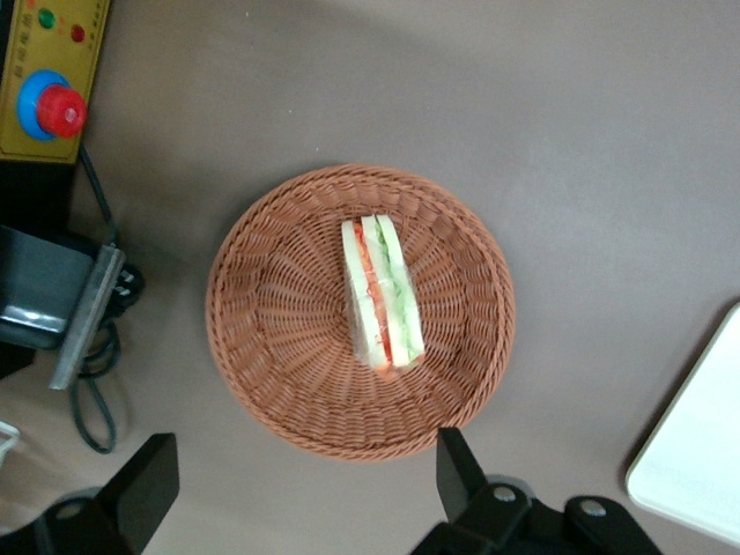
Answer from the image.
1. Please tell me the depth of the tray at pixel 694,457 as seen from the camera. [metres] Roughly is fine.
0.50 metres
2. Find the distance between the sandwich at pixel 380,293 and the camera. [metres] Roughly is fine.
0.38 metres
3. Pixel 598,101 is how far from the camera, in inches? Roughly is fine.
17 inches
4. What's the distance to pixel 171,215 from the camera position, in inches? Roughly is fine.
18 inches
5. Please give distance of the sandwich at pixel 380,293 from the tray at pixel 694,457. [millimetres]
419 millimetres
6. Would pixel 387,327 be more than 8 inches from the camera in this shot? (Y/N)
Y
